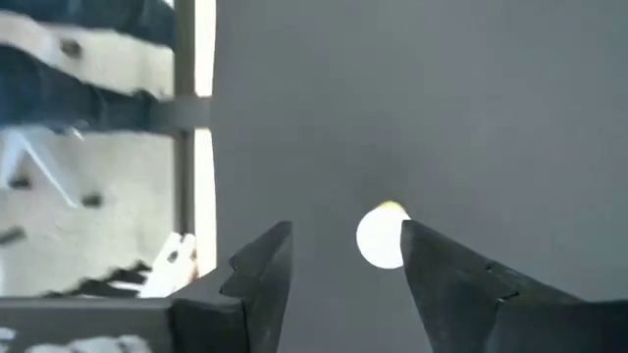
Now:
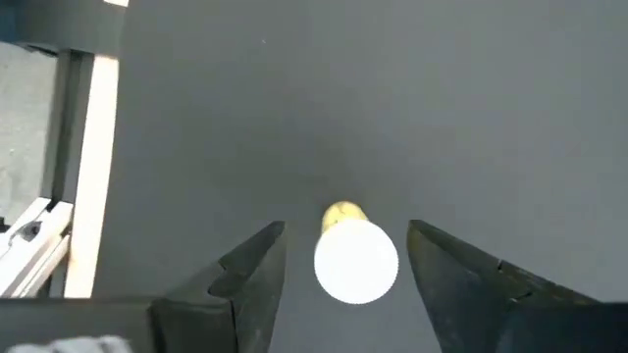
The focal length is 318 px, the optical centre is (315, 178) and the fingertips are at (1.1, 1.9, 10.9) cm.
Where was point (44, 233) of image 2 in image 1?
[180, 258]
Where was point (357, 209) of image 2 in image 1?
[398, 207]
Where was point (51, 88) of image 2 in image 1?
[172, 160]
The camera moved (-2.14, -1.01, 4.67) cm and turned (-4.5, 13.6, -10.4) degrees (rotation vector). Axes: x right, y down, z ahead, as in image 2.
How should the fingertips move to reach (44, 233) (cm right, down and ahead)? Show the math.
In image 1: (180, 258)
Lens distortion: small
With the camera's turn undone = (180, 258) rotated by (4.5, -13.6, 10.4) degrees = (70, 205)
Shift in y = 205 - 233 = -28 px
Pixels from centre = 205 - 178 = 27 px
Depth = (focal length * move down - pixels from centre * move ahead) / shift = (318 * (-1.01) - 27 * 4.67) / (-28) = (-321.18 - 126.09) / (-28) = -447.27 / (-28) = 16.0 cm
Right of the camera ~ -13.8 cm
Down from the camera ~ 2.8 cm
From the fingertips = (right, down, depth) - fingertips = (-13.8, 2.8, 16.0) - (1.1, 1.9, 10.9) = (-14.9, 0.9, 5.1) cm
Between the fingers? no
